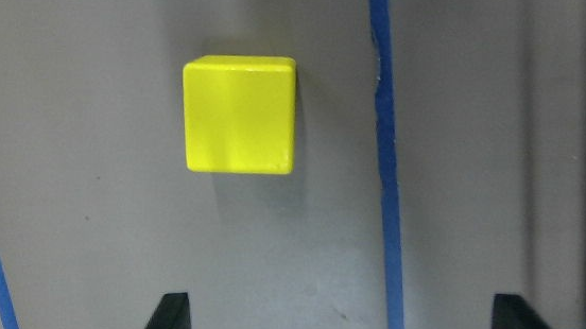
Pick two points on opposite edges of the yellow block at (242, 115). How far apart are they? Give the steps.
Real span: about 5.1 cm
Edges: (184, 115), (295, 115)
Span in pixels = 295 - 184 = 111 px
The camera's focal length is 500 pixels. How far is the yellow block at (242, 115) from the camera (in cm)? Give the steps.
Distance = focal length * real span / span in pixels = 500 * 5.1 / 111 = 23.0 cm
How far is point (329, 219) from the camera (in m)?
0.293
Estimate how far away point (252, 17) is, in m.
0.262
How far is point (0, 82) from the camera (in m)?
0.273
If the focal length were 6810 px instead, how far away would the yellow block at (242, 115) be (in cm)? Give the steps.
Distance = focal length * real span / span in pixels = 6810 * 5.1 / 111 = 312.9 cm
